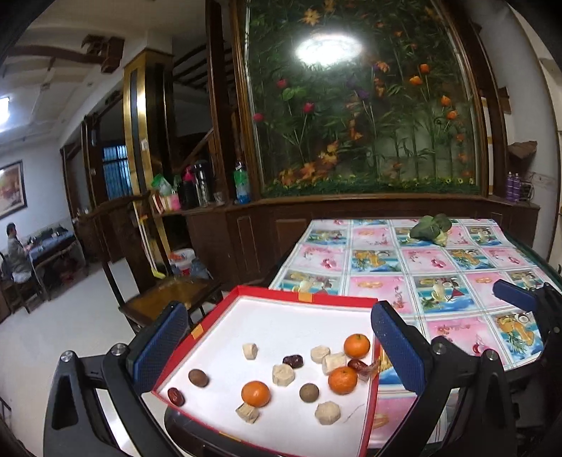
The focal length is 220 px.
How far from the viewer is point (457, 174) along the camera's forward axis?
3.946 feet

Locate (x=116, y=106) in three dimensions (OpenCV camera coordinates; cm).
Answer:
(-245.3, -186.9, 221.2)

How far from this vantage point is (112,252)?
2.794 meters

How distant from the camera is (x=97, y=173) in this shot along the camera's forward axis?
8.231 feet

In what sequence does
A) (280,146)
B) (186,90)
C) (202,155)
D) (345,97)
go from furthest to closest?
(186,90)
(202,155)
(280,146)
(345,97)

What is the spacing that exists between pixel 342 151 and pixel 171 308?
152.6cm

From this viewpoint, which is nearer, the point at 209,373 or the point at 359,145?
the point at 209,373

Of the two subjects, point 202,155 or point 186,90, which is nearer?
point 202,155

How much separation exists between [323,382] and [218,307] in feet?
0.715

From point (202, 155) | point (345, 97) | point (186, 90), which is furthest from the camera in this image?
point (186, 90)

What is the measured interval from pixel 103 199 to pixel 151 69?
86.41 inches

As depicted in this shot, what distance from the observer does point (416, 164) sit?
4.298 ft

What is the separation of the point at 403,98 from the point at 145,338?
1712mm

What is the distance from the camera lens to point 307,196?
154.4 cm

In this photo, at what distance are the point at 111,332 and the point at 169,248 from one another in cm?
102.6

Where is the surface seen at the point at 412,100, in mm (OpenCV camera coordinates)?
(921, -906, 1143)

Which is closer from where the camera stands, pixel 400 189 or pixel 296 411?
pixel 296 411

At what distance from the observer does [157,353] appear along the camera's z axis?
6.8 centimetres

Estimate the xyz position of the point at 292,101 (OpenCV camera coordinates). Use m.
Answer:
(0.082, -0.920, 1.407)

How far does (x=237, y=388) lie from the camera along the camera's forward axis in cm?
21.6

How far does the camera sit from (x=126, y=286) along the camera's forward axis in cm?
203.7

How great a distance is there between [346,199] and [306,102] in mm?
749

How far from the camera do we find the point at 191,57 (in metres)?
2.453
